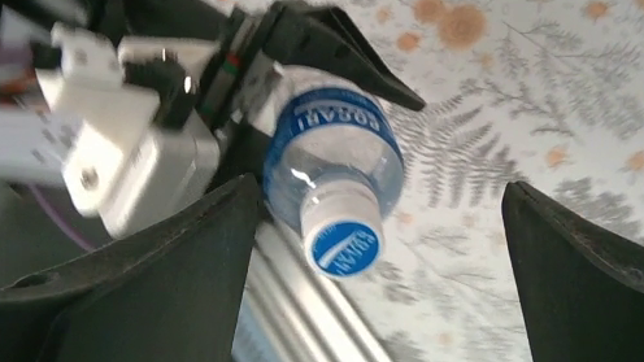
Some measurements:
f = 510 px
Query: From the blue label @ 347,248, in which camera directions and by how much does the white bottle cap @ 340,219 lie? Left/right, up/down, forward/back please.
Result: 0.1 in left, 0.4 in up and 0.2 in back
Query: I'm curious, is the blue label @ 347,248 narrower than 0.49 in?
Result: No
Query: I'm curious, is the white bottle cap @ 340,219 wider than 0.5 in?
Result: Yes
